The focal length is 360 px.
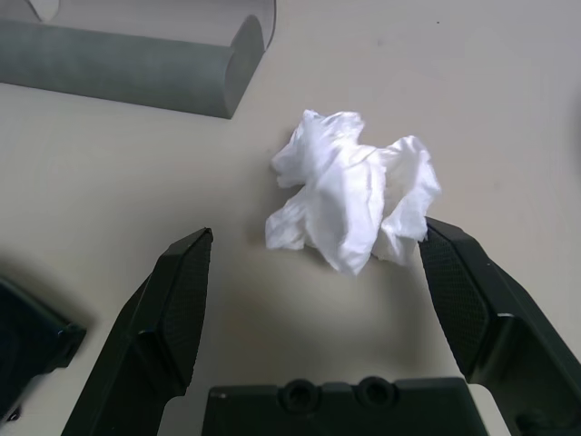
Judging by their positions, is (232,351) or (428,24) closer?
(232,351)

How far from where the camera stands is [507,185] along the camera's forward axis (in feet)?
0.471

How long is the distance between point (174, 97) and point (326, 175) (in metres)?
0.107

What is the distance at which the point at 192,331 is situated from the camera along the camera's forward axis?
9.9 cm

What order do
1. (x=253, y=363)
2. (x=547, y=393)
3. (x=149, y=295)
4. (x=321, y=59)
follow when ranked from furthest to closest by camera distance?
(x=321, y=59), (x=253, y=363), (x=149, y=295), (x=547, y=393)

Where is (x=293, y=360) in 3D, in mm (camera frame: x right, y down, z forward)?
(2, 45, 112)

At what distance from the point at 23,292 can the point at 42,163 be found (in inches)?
3.01

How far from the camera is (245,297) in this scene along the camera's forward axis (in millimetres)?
124

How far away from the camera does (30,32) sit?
18.2cm

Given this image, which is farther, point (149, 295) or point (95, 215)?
point (95, 215)

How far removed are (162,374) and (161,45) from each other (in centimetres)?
14.6

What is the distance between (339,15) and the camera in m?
0.220

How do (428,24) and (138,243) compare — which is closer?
(138,243)

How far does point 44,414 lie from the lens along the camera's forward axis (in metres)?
0.107

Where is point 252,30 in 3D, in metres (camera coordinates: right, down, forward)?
(-0.017, -0.094, 0.178)

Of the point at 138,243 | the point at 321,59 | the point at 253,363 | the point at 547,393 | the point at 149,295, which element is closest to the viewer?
the point at 547,393

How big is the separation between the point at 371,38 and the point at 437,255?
0.499 feet

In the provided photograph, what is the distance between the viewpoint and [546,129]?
0.523 ft

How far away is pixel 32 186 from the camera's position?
15.7cm

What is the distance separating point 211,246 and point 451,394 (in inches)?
3.85

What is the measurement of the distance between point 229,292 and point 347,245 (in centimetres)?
4.7

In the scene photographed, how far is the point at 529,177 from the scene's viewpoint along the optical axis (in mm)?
145

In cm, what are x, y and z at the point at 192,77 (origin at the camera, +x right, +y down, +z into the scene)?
(-4.4, -6.5, 16.5)
